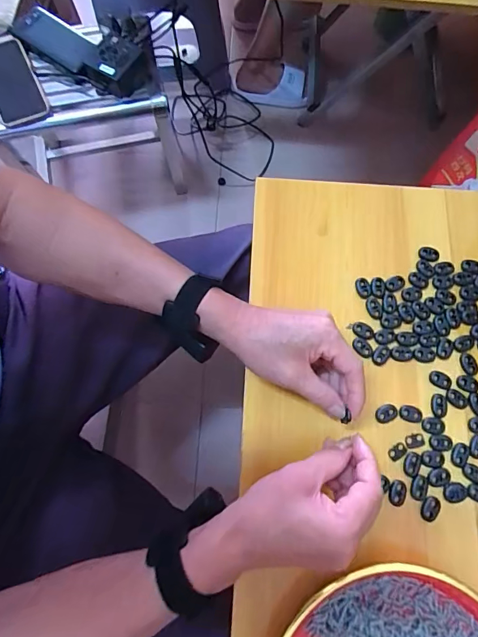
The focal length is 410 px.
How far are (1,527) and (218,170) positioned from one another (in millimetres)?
745

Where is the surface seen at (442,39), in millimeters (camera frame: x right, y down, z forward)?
(433, -593, 808)

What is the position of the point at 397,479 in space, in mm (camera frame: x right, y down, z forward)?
(147, 147, 388)

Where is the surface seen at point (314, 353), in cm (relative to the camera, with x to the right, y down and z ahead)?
(6.4, 2.8, 35.0)

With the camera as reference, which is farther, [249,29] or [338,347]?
[249,29]

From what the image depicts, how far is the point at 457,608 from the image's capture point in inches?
14.35

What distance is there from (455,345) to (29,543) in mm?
456

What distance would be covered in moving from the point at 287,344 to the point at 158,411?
55.9 centimetres

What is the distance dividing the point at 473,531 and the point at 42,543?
0.401 metres

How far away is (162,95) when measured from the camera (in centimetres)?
64.0

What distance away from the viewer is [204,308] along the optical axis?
0.363 m

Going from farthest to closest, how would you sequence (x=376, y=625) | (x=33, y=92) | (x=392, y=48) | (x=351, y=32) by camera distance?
(x=351, y=32) → (x=392, y=48) → (x=33, y=92) → (x=376, y=625)

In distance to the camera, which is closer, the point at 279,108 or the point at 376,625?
the point at 376,625

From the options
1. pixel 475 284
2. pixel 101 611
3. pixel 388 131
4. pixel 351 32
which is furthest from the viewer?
pixel 388 131

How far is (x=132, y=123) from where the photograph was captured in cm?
86.0

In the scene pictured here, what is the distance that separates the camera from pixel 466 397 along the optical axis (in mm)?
400

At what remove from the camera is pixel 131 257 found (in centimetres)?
35.6

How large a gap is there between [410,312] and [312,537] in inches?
9.08

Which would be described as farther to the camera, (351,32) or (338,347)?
(351,32)

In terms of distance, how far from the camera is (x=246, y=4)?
3.164 feet

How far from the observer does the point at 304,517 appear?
309 millimetres

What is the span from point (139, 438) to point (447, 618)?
1.927 ft

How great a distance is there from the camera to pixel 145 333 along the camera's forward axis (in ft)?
1.636
